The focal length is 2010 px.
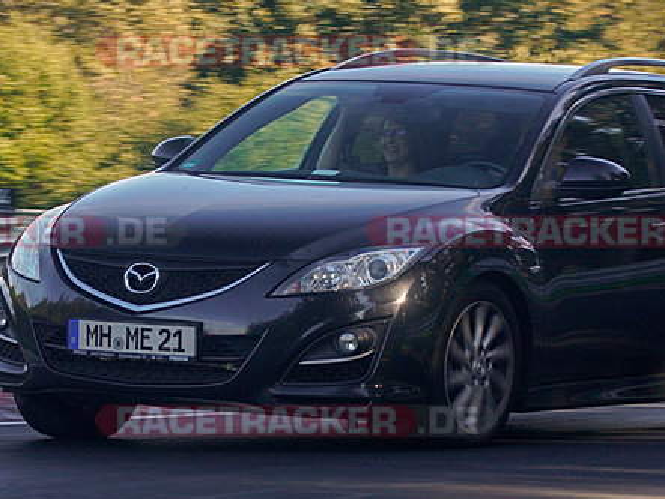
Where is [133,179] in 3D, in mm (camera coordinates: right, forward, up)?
(-925, 9322, 325)

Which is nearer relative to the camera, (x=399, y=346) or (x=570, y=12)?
(x=399, y=346)

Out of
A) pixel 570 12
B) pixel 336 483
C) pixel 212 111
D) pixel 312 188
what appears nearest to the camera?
pixel 336 483

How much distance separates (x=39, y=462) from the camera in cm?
807

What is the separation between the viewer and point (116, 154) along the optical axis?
37.9 meters

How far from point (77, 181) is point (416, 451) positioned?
87.1 feet

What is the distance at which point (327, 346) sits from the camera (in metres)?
8.04

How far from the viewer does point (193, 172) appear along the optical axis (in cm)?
956

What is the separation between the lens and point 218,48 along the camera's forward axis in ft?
146

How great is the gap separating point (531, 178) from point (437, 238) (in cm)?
92

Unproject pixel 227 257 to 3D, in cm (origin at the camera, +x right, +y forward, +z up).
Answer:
(-42, 804, -3)

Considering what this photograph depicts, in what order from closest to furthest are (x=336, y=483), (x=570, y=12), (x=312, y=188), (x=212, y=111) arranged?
(x=336, y=483) → (x=312, y=188) → (x=212, y=111) → (x=570, y=12)

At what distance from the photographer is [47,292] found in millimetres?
8372

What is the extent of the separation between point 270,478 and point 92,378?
41.1 inches

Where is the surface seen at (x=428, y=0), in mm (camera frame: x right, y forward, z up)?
(2130, 44997, 5556)

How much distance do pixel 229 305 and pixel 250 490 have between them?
3.28 feet

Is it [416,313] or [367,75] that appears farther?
[367,75]

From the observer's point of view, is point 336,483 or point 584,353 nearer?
point 336,483

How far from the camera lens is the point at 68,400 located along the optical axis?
876 cm

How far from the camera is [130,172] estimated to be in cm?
3716

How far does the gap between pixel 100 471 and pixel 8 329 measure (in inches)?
43.8

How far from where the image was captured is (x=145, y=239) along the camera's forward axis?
324 inches

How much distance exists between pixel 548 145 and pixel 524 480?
211cm
